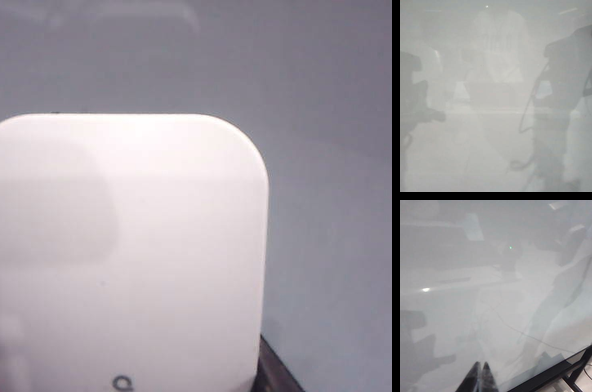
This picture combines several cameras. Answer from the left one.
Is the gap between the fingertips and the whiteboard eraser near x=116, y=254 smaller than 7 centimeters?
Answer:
yes
